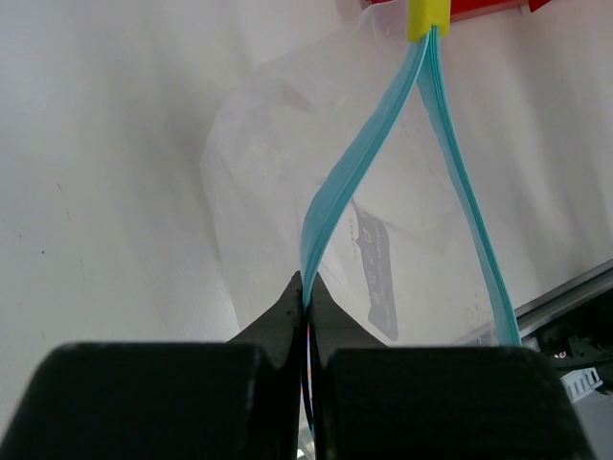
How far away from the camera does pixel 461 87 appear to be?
448mm

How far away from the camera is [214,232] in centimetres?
38.7

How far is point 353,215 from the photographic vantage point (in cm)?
42.1

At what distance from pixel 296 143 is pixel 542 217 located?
1.096 ft

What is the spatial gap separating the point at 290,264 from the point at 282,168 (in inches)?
4.11

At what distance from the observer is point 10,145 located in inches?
13.46

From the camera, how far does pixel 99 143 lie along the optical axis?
0.36 m

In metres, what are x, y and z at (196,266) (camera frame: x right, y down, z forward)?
(-0.116, 0.035, 0.384)

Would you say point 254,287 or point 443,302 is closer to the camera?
point 254,287

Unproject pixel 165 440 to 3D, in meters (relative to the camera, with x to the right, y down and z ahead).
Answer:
(-0.012, 0.017, 0.030)

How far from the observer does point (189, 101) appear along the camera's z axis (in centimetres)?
37.7

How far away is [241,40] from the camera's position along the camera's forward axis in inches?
15.24

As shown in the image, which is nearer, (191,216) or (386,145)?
(191,216)

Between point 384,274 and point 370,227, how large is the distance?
0.06 meters

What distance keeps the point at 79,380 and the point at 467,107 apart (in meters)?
0.50

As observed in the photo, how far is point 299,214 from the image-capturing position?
0.41 metres

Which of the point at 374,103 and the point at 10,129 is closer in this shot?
the point at 10,129
